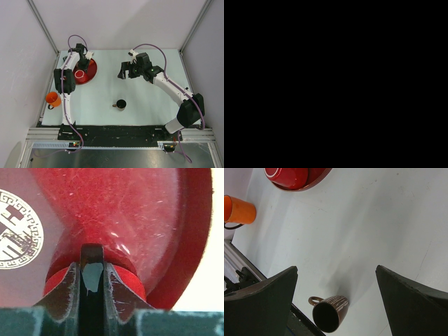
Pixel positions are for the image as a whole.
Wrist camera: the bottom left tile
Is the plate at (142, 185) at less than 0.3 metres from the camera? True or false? True
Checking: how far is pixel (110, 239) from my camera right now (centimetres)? 17.8
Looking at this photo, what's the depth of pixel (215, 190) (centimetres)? 16.5
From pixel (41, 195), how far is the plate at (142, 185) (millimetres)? 69
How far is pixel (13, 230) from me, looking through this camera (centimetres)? 16.6
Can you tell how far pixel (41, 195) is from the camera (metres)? 0.153
